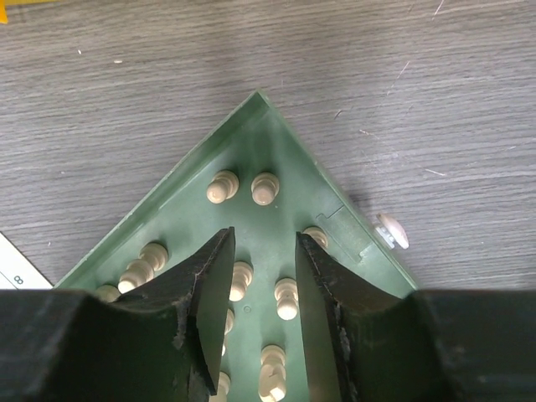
(1) From the camera, how far is the green tray? Answer in centimetres.
Solution: 18.5 cm.
(2) gripper aperture needed for the small cream knob at (265, 186)? Answer in centimetres.
Solution: 1.5 cm.
(3) distance from camera to the small cream knob at (265, 186)? Answer in centimetres.
Solution: 16.9 cm.
